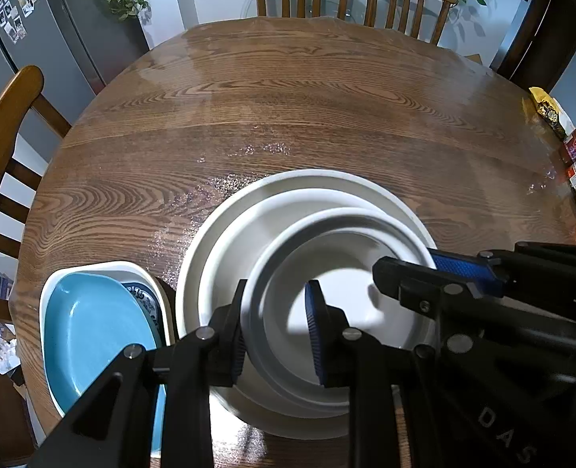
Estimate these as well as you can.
1. Which is closer: pixel 148,370, pixel 171,94?
Pixel 148,370.
2. Okay, the round wooden table located at 282,98 versus pixel 377,193: which one's closer to the camera?
Pixel 377,193.
3. What depth would a depth sensor at the camera report for pixel 319,22?
323 millimetres.
4. Distance from camera to pixel 339,103: does it exceed 100 millimetres? Answer yes or no.
Yes.
5. Which is nearer in depth, pixel 388,94 or pixel 145,292?
Pixel 145,292.
6. If you measured straight from the round wooden table located at 282,98 to pixel 388,94 with a ruler, what would you get?
131 millimetres.
